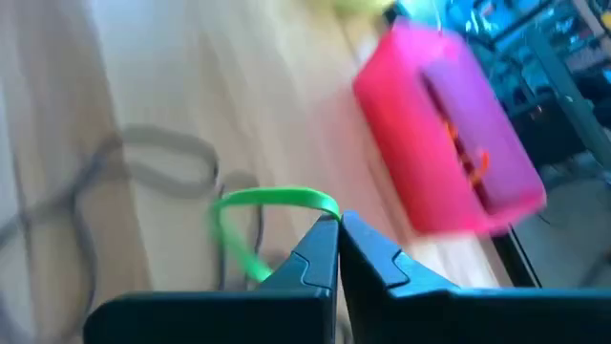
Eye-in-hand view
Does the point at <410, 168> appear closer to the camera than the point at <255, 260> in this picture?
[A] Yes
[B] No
B
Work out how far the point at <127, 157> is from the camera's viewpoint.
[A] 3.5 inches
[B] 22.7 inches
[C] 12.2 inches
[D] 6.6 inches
D
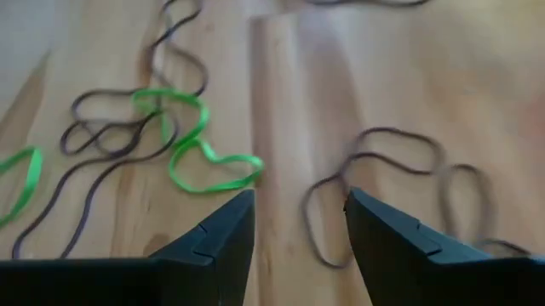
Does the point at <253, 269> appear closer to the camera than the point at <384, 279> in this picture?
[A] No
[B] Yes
A
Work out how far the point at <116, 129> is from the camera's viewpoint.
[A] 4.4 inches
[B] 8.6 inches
B
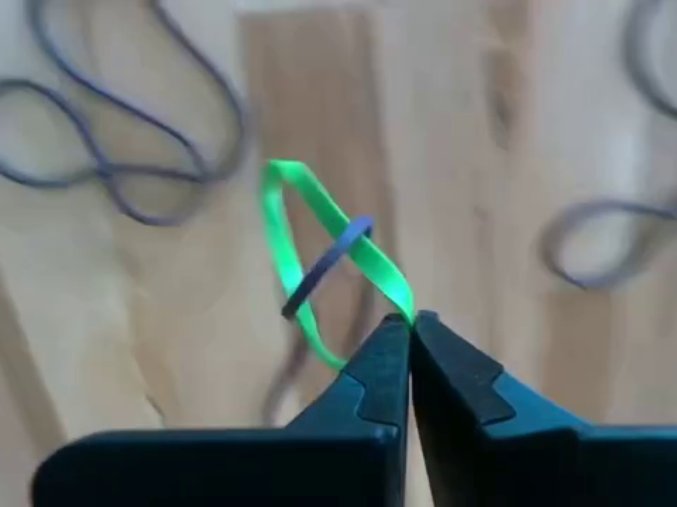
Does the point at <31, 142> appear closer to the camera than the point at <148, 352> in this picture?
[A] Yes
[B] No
A
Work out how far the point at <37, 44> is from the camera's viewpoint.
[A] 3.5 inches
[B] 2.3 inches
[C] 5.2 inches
C
